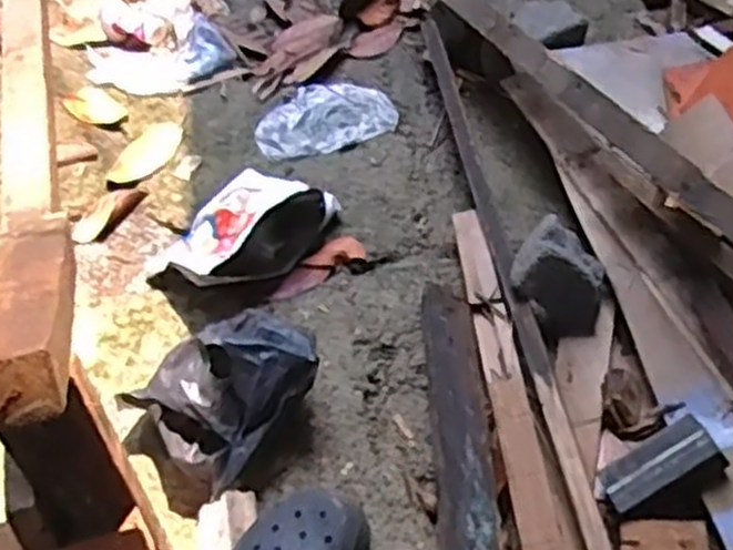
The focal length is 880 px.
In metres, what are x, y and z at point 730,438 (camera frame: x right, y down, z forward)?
(0.382, 0.172, 0.919)

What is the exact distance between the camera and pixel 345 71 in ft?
4.74

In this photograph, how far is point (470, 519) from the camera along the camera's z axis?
0.89m

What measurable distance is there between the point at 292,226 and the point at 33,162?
0.41 meters

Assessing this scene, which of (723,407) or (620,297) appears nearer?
(723,407)

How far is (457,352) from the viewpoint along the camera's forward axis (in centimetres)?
102.3

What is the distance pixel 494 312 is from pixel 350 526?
34.6 centimetres

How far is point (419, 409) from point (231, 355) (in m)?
0.24

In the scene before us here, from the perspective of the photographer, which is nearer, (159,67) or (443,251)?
(443,251)

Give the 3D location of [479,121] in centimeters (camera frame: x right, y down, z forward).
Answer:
(17.3, -23.5, 135.2)

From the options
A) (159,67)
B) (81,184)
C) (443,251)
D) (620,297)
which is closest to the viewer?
(620,297)

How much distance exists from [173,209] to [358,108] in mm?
328

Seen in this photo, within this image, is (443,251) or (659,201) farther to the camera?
(443,251)

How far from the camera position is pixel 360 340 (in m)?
1.10

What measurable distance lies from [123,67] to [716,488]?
111.0 cm

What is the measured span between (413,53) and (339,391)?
655mm

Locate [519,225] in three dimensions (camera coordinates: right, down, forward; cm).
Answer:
(21.0, -6.8, 120.9)

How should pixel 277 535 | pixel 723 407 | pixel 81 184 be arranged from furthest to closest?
pixel 81 184, pixel 723 407, pixel 277 535

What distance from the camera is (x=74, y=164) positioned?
52.55 inches

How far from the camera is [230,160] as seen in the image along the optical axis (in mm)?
1330

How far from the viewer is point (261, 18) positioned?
1.53 metres

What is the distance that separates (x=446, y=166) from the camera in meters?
1.29

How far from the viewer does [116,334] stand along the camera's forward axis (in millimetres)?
1116
